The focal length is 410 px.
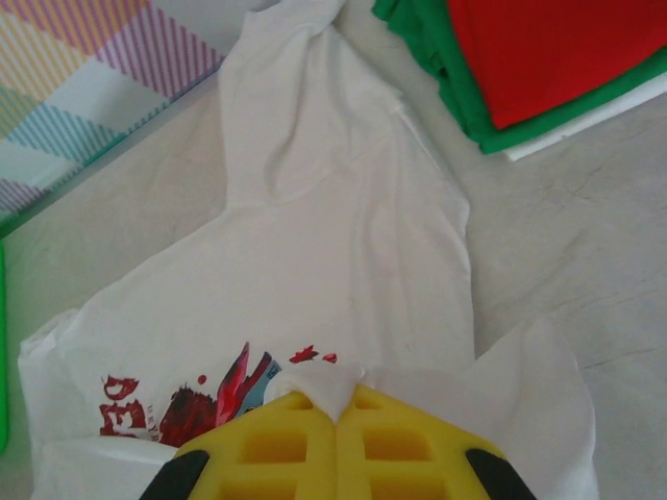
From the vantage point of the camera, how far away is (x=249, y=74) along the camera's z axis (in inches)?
14.94

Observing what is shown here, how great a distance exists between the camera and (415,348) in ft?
0.906

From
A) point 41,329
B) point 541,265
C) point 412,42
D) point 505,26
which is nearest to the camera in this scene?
point 505,26

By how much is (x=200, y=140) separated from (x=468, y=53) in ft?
0.894

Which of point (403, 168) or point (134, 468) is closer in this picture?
point (403, 168)

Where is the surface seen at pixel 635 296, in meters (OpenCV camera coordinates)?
(0.166, 0.024, 0.219)

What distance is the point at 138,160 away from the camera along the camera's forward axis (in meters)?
0.454

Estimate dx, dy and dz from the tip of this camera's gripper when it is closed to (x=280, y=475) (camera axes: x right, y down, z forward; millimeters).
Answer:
(-8, -3, -34)

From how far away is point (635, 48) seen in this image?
18.6 cm

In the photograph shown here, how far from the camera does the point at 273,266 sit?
0.344 meters

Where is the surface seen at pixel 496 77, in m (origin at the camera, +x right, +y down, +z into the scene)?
(0.090, -0.093, 0.217)

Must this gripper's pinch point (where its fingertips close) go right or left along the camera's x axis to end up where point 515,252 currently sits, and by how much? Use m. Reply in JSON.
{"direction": "right", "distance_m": 0.114}

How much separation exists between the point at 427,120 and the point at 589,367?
186 millimetres

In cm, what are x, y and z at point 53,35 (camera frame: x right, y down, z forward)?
(-23.9, -18.8, 35.3)

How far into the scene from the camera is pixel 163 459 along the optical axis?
0.384 meters

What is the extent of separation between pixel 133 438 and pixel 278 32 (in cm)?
41.7

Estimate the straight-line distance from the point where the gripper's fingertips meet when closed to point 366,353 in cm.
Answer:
20.6

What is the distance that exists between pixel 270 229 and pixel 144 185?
0.185 meters

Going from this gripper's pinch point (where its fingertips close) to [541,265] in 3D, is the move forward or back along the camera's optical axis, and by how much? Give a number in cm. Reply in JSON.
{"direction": "forward", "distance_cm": 15.1}

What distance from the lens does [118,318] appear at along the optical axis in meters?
0.442

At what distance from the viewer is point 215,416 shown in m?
0.355

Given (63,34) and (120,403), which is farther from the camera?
(120,403)

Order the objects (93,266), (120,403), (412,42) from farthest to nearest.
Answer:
1. (93,266)
2. (120,403)
3. (412,42)

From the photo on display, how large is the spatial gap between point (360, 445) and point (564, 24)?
0.730 ft

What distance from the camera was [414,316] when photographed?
0.279 metres

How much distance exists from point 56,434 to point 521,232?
544mm

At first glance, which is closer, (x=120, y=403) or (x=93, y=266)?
(x=120, y=403)
